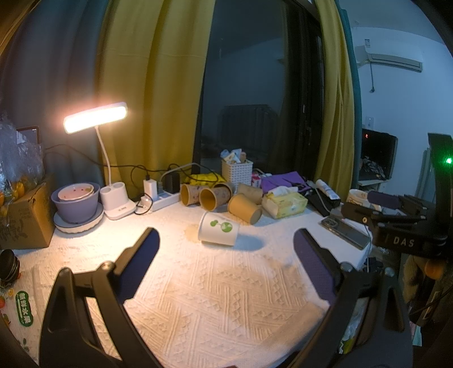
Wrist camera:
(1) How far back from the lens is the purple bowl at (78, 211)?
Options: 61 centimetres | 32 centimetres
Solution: 32 centimetres
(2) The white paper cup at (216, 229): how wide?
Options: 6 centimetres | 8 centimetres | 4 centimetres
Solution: 8 centimetres
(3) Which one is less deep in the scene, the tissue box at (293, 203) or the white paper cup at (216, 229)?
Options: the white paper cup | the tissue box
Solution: the white paper cup
